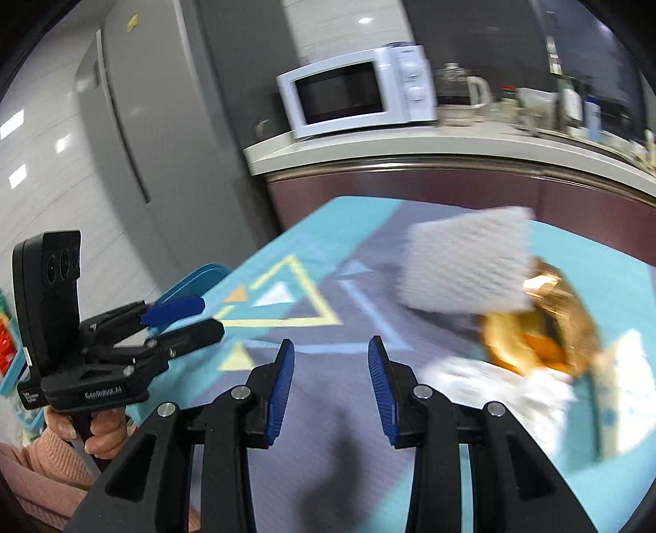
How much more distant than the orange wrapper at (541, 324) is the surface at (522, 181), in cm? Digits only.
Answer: 26.2
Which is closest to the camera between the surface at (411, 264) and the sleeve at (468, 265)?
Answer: sleeve at (468, 265)
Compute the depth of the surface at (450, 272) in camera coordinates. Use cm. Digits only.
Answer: 17.2
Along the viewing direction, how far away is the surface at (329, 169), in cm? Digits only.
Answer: 58.0
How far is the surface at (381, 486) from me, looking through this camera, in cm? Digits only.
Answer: 11.3
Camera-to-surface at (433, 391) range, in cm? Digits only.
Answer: 7.5
